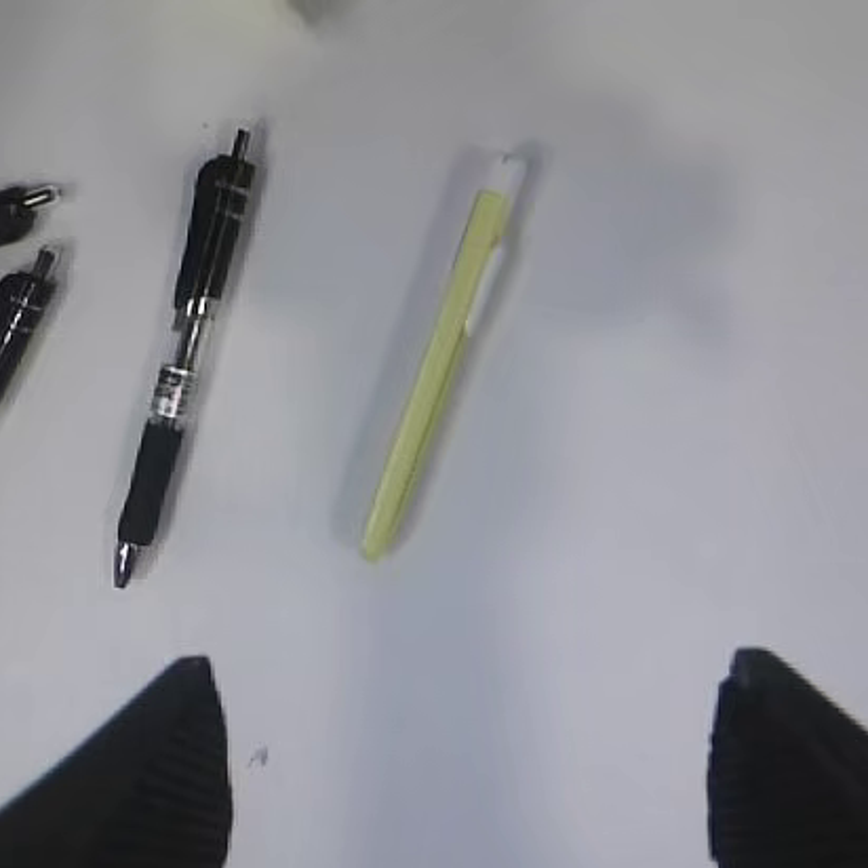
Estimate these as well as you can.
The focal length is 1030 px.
Along the approach vector, what's the offset from the TCP to the yellow pen at x=479, y=258? (in inches) Tell me briefly.
Answer:
Approx. 7.8 in.
Work out how far left or right the yellow pen at x=479, y=258 is from the claw. (in inches) Tell me briefly.
Answer:
Just about 0.4 in to the right.
